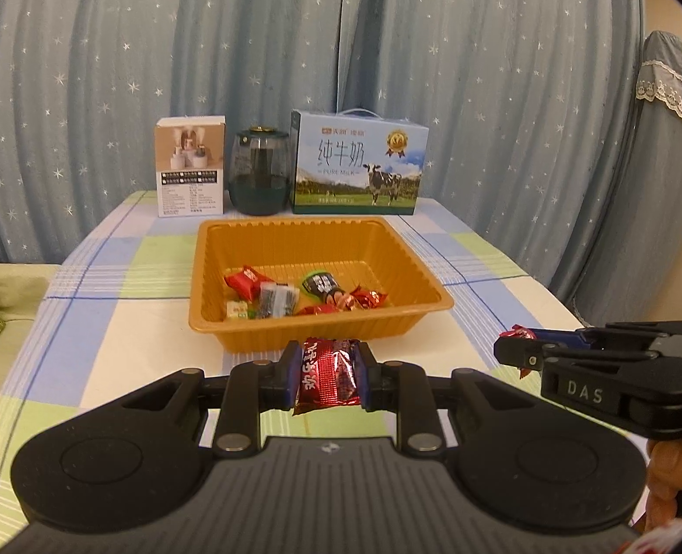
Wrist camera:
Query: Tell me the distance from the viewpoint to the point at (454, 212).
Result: approx. 999 millimeters
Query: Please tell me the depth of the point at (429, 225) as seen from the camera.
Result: approx. 691 millimeters
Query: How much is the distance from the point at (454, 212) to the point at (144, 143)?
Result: approx. 934 millimeters
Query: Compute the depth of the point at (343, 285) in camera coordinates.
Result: approx. 455 millimeters
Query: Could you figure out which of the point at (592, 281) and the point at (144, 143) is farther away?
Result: the point at (592, 281)
